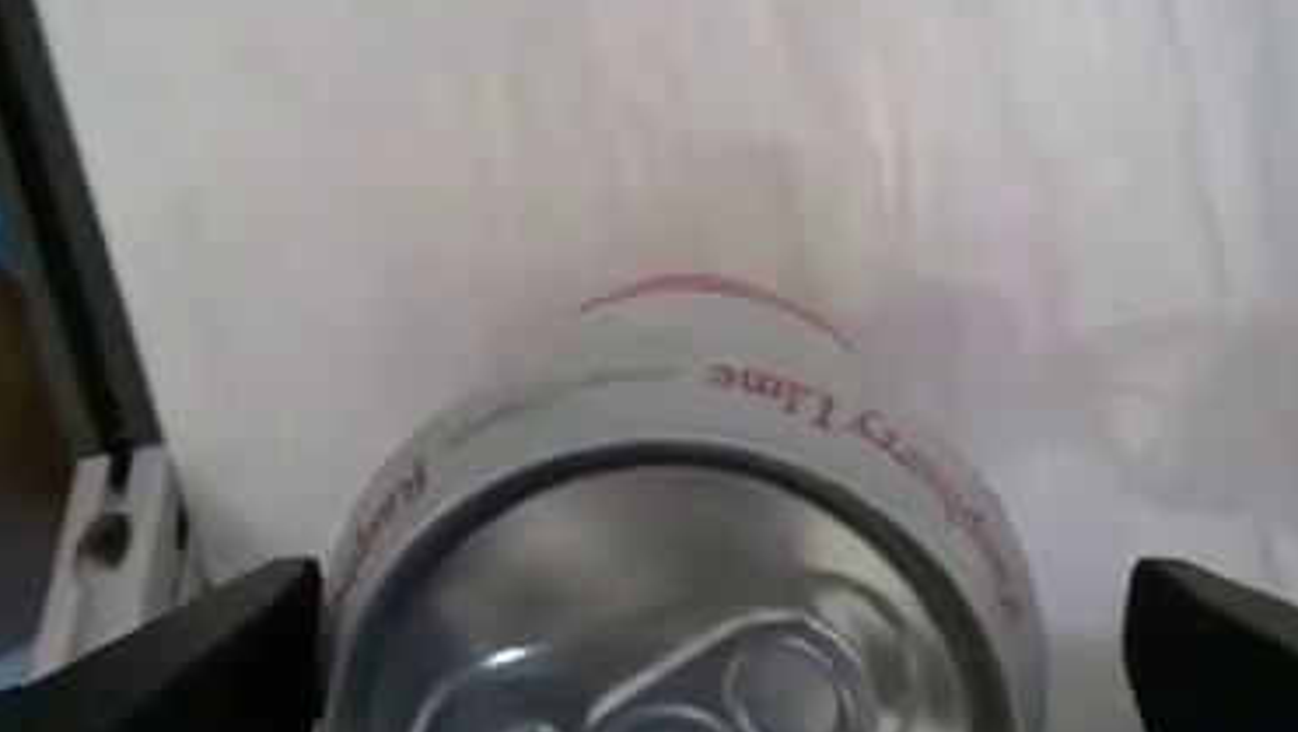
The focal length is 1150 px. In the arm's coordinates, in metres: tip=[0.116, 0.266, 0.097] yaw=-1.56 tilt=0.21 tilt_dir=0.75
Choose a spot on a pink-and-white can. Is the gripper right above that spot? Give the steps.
Pink-and-white can: pixel (690, 723)
Going straight down, the gripper lands at: (744, 615)
Offset right in the picture ≈ -0.003 m
Offset up in the picture ≈ 0.000 m
Picture right, in the arm's axes = (cos(yaw), sin(yaw)) = (cos(-1.56), sin(-1.56)) = (0.011, -1.000)
Picture up, in the arm's axes = (-sin(yaw), cos(yaw)) = (1.000, 0.011)
Move = offset right × picture right + offset up × picture up = -0.003 × (0.011, -1.000) + 0.000 × (1.000, 0.011) = (0.000, 0.003) m
Goal = tip + move = (0.116, 0.266) + (0.000, 0.003) = (0.116, 0.269) m
Length of the move = √(0.000² + 0.003²) = 0.003 m
Lined up (within 0.02 m)? 0.003 < 0.02, so yes
